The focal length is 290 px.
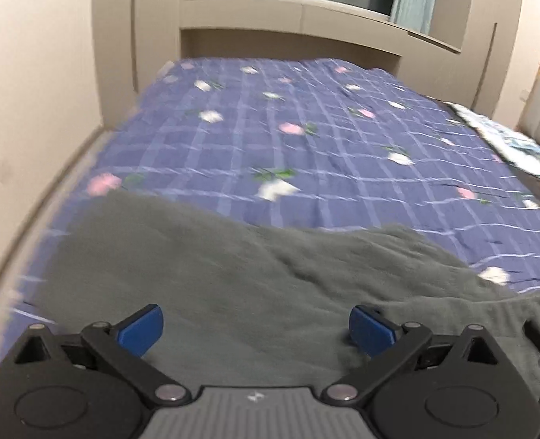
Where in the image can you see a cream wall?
(17,102)

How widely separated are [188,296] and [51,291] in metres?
0.113

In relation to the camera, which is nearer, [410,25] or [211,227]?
[211,227]

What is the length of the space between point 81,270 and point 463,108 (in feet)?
4.981

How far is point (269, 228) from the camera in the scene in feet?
0.930

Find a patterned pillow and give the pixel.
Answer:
(514,146)

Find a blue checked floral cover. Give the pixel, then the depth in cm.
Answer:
[293,133], 53.7 cm

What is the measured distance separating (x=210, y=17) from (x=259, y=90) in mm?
1010

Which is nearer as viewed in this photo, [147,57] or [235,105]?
[235,105]

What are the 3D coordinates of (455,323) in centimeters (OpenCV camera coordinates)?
(17.3, 9.2, 21.9)

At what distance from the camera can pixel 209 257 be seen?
23.5 centimetres

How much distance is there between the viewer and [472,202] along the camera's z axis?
0.424 metres

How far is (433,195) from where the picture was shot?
0.438 metres

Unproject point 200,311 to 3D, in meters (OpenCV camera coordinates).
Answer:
(-0.051, 0.068, 0.206)

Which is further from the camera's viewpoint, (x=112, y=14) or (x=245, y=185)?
(x=112, y=14)

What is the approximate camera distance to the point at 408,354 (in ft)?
0.240

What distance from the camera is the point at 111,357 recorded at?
0.068m

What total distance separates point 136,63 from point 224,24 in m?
0.558

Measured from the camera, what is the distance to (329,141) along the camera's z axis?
0.535m

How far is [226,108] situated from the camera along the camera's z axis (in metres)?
0.609
